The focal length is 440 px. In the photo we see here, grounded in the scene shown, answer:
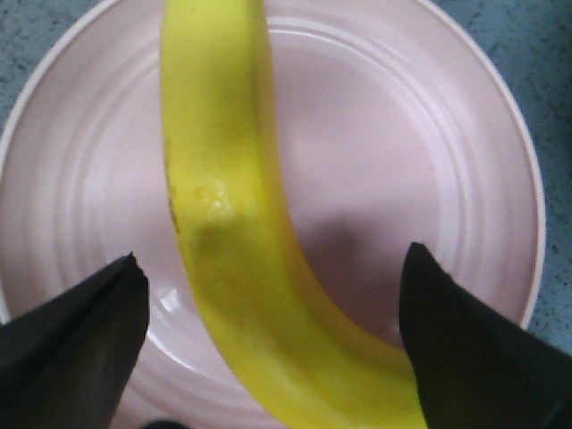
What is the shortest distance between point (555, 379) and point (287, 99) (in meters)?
0.138

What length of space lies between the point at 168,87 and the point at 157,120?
0.040m

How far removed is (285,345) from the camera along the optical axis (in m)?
0.133

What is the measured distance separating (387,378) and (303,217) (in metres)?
0.068

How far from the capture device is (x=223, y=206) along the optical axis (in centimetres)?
13.2

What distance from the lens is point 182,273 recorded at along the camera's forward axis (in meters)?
0.174

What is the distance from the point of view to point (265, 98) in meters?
0.145

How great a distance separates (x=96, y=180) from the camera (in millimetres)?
170

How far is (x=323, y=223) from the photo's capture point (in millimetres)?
180

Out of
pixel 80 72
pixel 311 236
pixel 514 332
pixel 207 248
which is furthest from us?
pixel 311 236

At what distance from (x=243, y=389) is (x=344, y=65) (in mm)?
136

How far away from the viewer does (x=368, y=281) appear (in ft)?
0.588

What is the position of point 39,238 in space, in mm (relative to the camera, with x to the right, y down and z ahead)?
(-88, 15, 157)

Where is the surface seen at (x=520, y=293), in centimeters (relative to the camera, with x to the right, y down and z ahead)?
(8.8, 3.7, 16.7)

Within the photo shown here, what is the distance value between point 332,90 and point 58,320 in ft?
0.448

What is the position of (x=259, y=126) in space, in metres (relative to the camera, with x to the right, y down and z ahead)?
(-0.009, -0.021, 0.138)

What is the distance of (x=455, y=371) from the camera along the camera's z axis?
91mm

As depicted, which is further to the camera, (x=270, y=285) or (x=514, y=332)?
(x=270, y=285)

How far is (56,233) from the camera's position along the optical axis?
161 millimetres

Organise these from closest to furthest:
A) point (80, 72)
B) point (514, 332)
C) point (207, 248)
point (514, 332)
point (207, 248)
point (80, 72)

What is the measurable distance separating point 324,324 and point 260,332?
0.021 m

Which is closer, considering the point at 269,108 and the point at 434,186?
the point at 269,108

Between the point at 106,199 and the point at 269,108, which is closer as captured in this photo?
the point at 269,108
